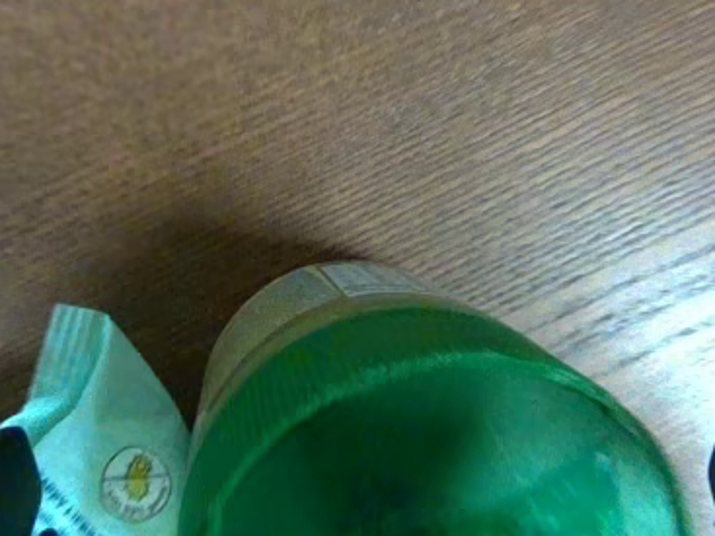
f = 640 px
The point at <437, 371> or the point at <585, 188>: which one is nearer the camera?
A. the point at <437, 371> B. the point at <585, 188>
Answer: A.
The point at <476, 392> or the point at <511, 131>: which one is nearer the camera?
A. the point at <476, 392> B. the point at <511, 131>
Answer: A.
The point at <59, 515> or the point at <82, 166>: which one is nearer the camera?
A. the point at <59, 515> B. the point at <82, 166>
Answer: A.
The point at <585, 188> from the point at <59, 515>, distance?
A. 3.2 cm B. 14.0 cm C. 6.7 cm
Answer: B.
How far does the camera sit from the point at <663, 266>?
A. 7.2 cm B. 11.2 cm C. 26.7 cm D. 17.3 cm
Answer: D.
